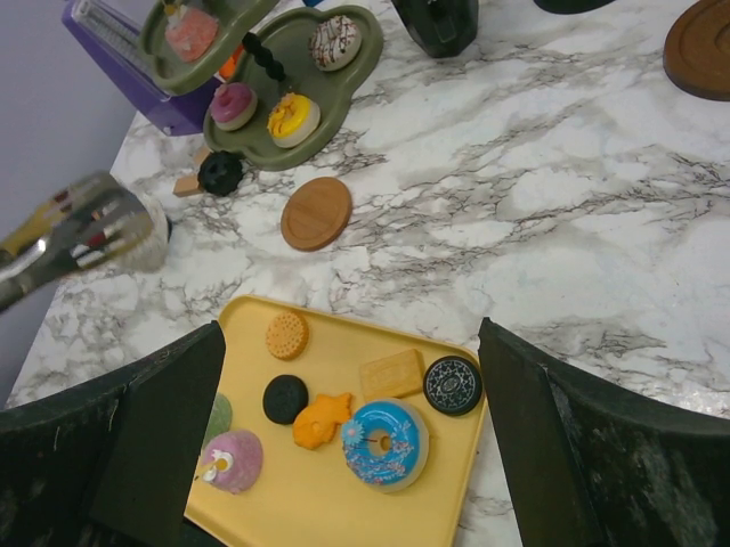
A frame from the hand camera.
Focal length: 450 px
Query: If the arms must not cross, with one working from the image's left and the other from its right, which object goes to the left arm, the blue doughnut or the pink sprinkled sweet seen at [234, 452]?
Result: The pink sprinkled sweet
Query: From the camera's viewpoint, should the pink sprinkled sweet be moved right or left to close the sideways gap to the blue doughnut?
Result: Right
